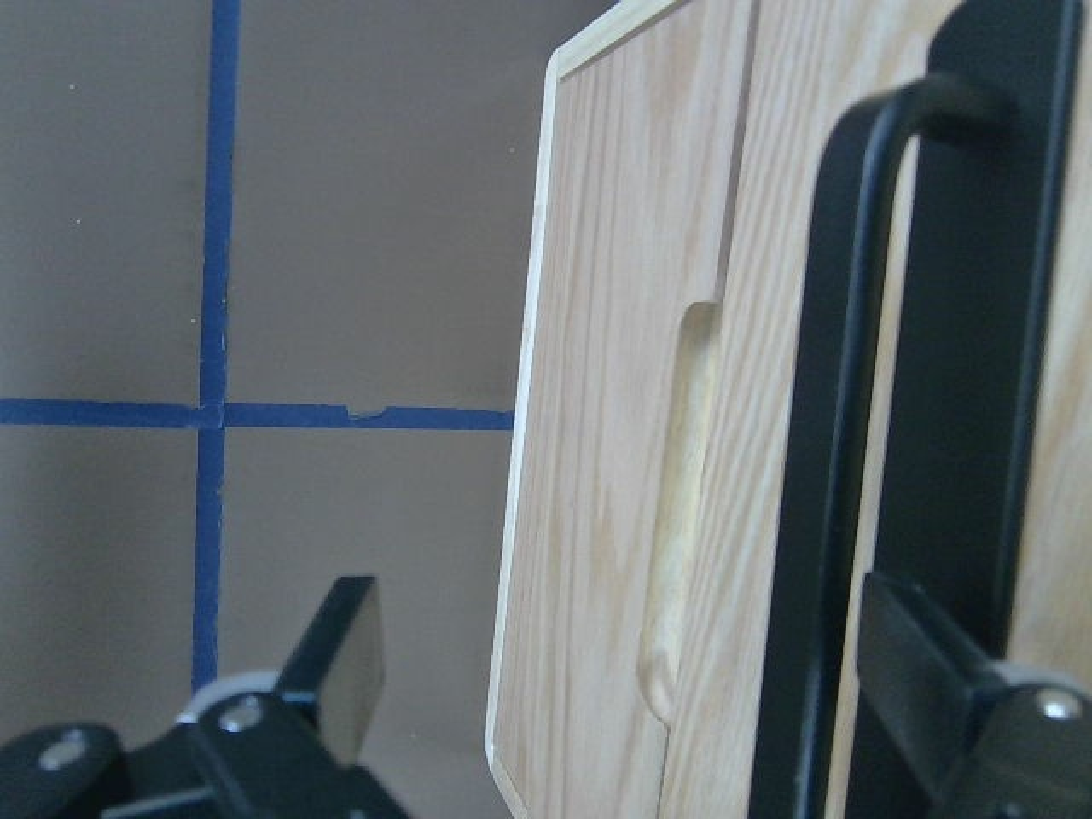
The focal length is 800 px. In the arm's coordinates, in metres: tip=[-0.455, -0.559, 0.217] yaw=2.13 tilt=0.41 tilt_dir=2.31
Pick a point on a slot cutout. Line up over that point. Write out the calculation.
Slot cutout: at (683, 511)
Spot straight below the gripper: (411, 437)
Gap right in the image: about 0.051 m
Gap up in the image: about -0.002 m
Image right, in the arm's axes = (cos(yaw), sin(yaw)) = (cos(2.13), sin(2.13)) = (-0.531, 0.848)
Image up, in the arm's axes = (-sin(yaw), cos(yaw)) = (-0.848, -0.531)
Move = gap right * image right + gap up * image up = 0.051 * (-0.531, 0.848) + (-0.002) * (-0.848, -0.531) = (-0.025, 0.044) m
Target = tip + move = (-0.455, -0.559) + (-0.025, 0.044) = (-0.480, -0.515) m
Distance to move = sqrt((-0.025)^2 + 0.044^2) = 0.051 m
Lined up before the move (within 0.02 m)? 0.051 >= 0.02, so no
